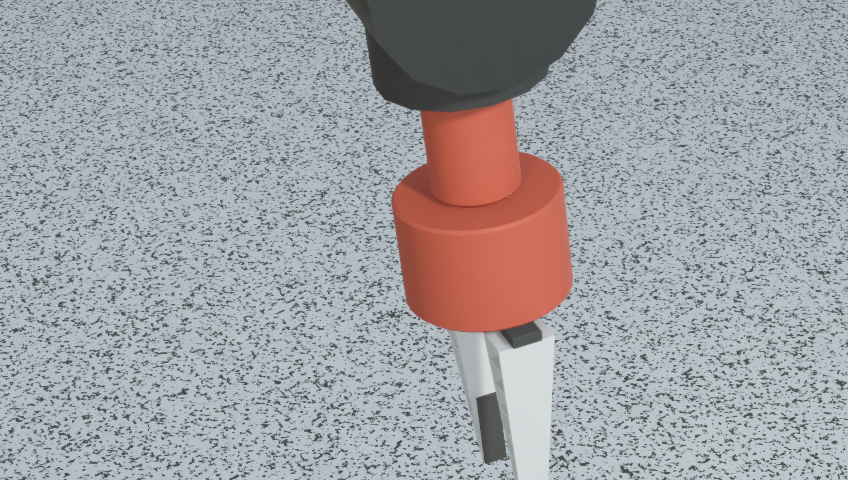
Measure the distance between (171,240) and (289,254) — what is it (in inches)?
6.99

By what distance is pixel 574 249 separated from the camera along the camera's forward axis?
2988 mm

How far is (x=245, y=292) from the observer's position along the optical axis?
288.8 cm

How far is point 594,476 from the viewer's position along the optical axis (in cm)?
250.3

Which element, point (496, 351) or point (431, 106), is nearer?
point (431, 106)

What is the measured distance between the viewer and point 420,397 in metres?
2.655

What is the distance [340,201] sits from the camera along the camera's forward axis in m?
3.120

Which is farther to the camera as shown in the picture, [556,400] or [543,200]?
[556,400]

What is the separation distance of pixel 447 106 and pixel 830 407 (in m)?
1.779

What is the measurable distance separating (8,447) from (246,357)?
1.125 feet

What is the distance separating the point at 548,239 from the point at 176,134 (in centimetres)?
237.6

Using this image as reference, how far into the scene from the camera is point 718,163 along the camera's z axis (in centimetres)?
322.1

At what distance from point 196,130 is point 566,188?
24.09 inches

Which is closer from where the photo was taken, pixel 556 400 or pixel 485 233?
pixel 485 233

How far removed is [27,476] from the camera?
8.236 ft

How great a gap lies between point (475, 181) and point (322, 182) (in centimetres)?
219.7

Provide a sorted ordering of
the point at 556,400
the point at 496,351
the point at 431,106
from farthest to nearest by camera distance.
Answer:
the point at 556,400, the point at 496,351, the point at 431,106

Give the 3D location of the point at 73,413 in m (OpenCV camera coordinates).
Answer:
(-0.440, 0.218, 2.628)

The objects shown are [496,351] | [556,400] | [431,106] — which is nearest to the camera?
[431,106]

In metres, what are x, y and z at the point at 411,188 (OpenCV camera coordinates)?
(-0.006, -0.025, 1.020)

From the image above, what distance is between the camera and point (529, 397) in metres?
1.024

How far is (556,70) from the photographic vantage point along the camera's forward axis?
138.85 inches

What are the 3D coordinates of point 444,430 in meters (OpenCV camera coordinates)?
(0.025, 0.235, 2.590)
